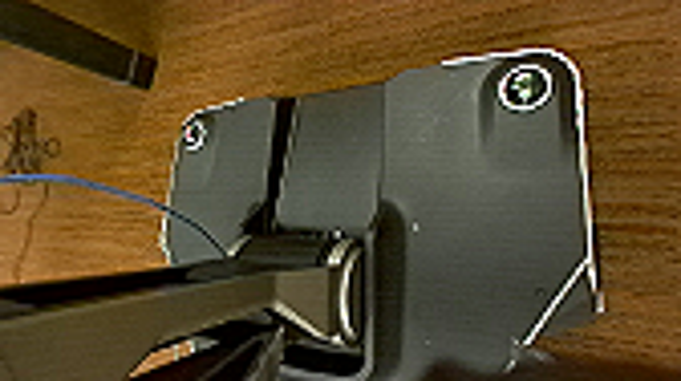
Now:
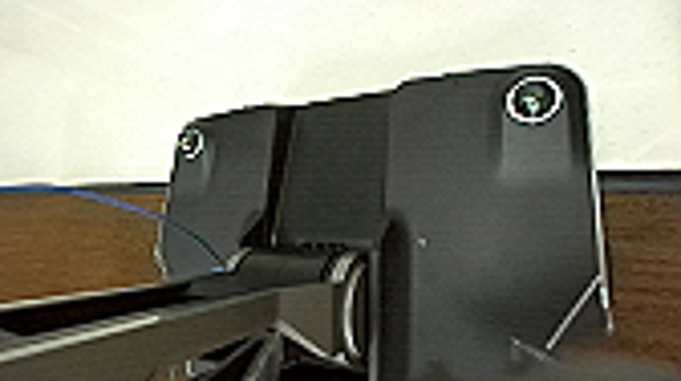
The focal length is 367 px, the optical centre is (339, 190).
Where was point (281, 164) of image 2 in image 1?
[281, 154]
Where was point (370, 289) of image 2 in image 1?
[366, 274]
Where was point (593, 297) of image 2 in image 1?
[581, 279]
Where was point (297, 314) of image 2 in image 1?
[294, 294]
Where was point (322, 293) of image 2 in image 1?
[318, 276]
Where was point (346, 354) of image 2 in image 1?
[342, 334]
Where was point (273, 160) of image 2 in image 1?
[272, 150]
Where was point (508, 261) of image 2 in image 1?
[499, 246]
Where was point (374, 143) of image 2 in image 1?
[371, 134]
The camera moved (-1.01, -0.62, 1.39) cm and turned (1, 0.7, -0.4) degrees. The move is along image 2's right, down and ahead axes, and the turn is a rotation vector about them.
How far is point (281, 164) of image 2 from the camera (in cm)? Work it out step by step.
Match in image 1: (281, 154)
Lens distortion: small
Without the rotation = (281, 154) rotated by (-1, -0.7, 0.4) degrees = (277, 160)
Shift in x = 277 - 281 = -4 px, too small to triangulate
Estimated depth ≈ 58.7 cm
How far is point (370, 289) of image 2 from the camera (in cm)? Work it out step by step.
Match in image 1: (366, 274)
Lens distortion: small
Without the rotation = (366, 274) rotated by (-1, -0.7, 0.4) degrees = (361, 281)
Shift in x = 361 - 370 = -9 px, too small to triangulate
Estimated depth ≈ 40.8 cm
